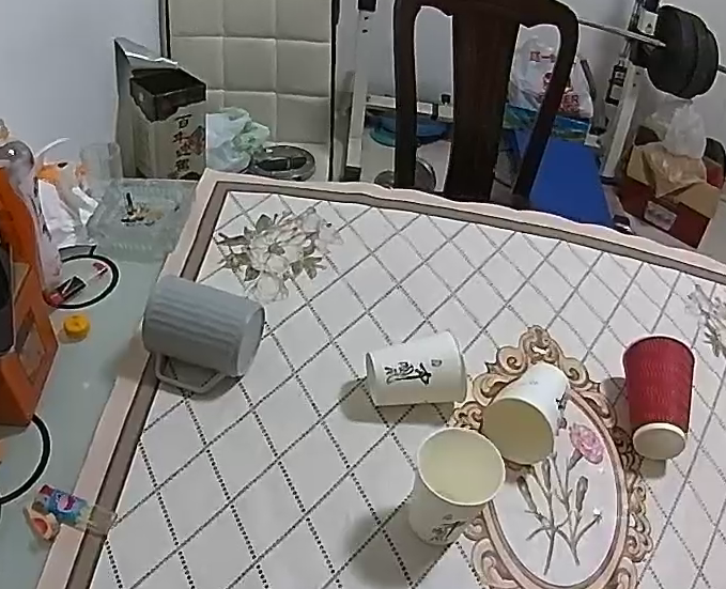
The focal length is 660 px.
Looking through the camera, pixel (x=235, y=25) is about 146.6 cm away.
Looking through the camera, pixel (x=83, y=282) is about 73.1 cm away.
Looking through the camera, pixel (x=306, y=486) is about 56.5 cm away.
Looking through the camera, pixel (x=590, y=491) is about 60.5 cm away.
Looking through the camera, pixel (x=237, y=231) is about 82.5 cm away.
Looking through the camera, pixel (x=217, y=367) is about 61.5 cm away.
